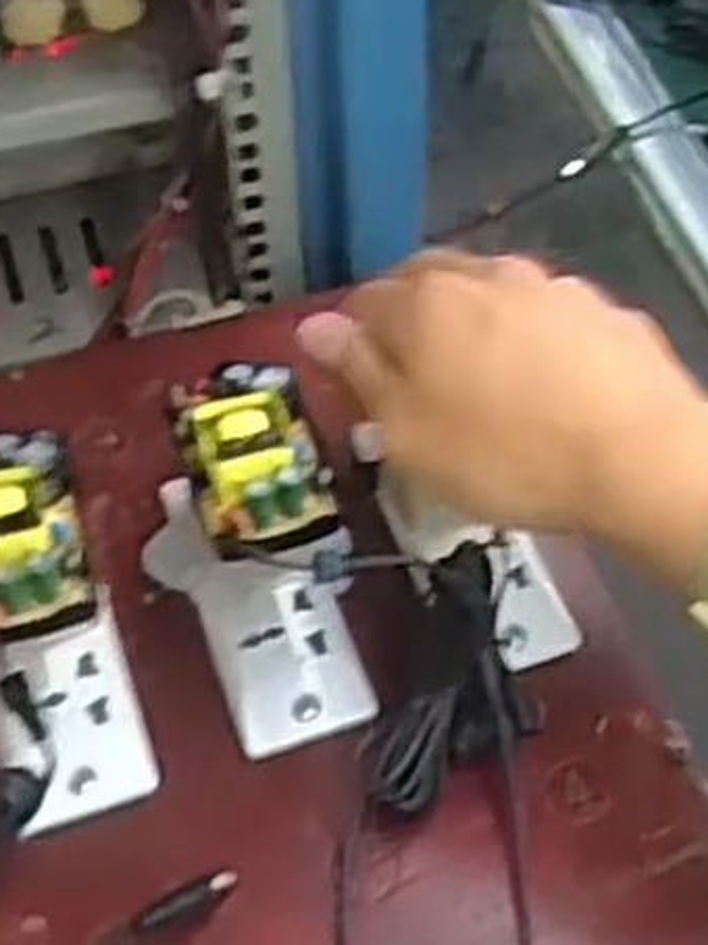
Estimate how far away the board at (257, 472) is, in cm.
48.9
